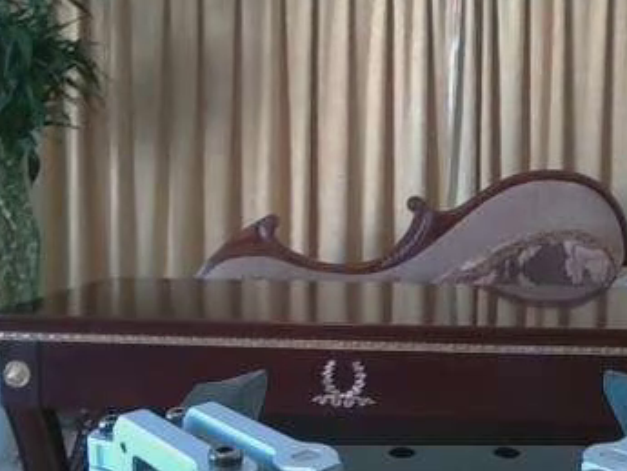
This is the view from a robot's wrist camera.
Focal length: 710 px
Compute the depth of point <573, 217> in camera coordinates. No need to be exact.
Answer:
253 centimetres
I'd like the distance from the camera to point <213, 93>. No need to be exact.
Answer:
335 centimetres
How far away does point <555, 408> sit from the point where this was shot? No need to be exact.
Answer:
107 centimetres
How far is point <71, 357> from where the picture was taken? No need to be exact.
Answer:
122 centimetres
